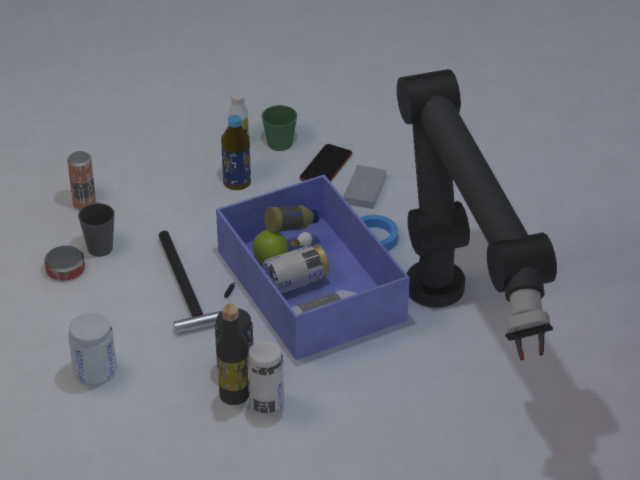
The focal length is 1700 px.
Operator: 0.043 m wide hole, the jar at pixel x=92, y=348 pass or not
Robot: no
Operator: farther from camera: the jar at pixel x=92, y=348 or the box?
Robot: box
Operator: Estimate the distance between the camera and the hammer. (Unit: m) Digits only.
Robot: 3.6
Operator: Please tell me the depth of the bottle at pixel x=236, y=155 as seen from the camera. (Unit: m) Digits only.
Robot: 3.8
